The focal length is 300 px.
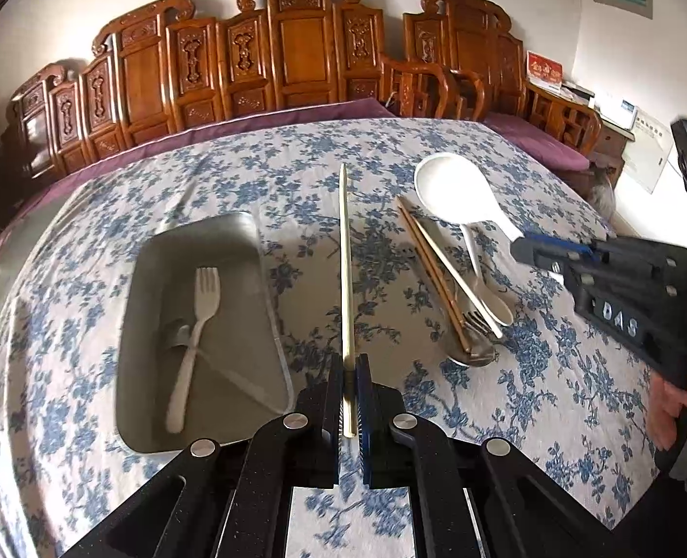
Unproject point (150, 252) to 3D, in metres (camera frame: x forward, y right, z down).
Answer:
(0.244, -0.185, -0.027)

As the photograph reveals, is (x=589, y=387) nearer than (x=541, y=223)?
Yes

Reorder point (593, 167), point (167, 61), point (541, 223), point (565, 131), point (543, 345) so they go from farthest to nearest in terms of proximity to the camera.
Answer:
point (565, 131)
point (593, 167)
point (167, 61)
point (541, 223)
point (543, 345)

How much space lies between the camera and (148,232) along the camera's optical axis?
342 mm

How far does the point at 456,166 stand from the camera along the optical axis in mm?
193

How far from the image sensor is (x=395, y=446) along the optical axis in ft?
0.226

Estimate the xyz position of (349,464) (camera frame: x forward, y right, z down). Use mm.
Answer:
(169, 4, 121)

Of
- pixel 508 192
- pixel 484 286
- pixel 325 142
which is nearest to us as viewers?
pixel 484 286

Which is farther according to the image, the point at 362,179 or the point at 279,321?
the point at 362,179

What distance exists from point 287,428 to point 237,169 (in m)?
0.464

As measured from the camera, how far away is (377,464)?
6.4cm

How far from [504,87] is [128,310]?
67.26 inches

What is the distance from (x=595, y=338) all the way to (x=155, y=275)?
45.1 centimetres

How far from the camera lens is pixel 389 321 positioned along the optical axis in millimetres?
247

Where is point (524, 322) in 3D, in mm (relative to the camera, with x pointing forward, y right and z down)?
(244, 171, 40)

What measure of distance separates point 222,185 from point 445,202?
0.339 meters

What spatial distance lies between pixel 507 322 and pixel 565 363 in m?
0.073

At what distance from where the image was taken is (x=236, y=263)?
0.291m

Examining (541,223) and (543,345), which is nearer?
(543,345)

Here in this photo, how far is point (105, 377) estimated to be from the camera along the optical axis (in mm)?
201

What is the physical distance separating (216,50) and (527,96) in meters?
1.499

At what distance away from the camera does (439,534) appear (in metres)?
0.037

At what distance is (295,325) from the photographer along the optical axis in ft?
0.805
